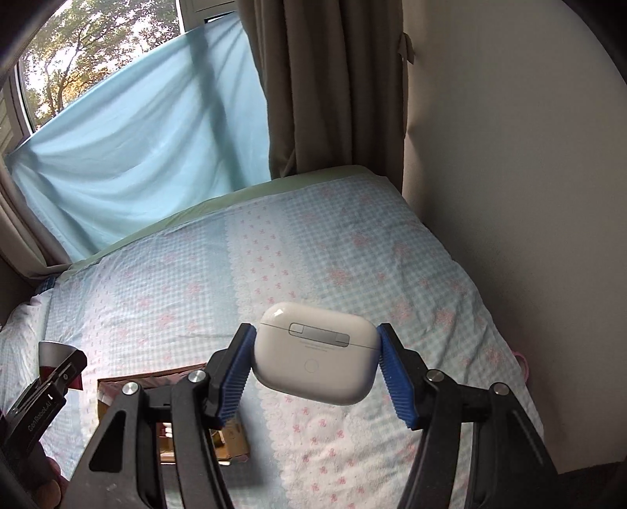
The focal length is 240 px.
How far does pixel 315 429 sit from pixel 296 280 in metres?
0.320

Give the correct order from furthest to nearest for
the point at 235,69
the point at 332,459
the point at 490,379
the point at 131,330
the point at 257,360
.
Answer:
1. the point at 235,69
2. the point at 131,330
3. the point at 490,379
4. the point at 332,459
5. the point at 257,360

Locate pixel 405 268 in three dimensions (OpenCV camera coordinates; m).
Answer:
(0.208, 0.000, 0.522)

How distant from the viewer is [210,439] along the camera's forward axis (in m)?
0.050

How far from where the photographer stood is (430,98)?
530 millimetres

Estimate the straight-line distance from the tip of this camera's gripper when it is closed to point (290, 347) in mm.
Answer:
29

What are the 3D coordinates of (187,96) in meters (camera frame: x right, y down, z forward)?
(-0.455, -0.620, 0.610)

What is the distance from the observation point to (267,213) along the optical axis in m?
0.674

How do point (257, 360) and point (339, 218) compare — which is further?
point (339, 218)

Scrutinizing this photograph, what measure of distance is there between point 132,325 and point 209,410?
644mm

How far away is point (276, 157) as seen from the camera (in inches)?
30.57

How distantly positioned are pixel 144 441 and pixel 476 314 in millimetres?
563

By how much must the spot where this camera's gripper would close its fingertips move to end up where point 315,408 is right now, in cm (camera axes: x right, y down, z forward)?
(0.1, 21.7, 25.1)

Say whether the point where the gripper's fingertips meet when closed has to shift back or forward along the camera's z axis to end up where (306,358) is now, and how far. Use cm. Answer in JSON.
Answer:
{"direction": "back", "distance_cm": 2.9}

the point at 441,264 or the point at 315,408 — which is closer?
the point at 315,408

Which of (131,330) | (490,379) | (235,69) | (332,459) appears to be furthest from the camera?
(235,69)

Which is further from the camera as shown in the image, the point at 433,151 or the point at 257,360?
the point at 433,151

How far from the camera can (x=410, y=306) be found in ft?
1.531

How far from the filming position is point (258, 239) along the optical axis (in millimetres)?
623

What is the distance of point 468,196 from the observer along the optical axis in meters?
0.567

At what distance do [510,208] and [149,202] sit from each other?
1.295 metres

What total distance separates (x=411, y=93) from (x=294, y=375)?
0.866m

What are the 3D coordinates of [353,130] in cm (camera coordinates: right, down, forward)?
(14.0, -48.6, 74.6)

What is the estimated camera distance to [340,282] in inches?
20.61

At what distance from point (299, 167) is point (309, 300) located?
50.7cm

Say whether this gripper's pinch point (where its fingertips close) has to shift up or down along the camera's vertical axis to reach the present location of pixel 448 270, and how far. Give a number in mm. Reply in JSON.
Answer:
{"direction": "up", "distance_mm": 31}

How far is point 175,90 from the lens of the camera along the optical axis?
574mm
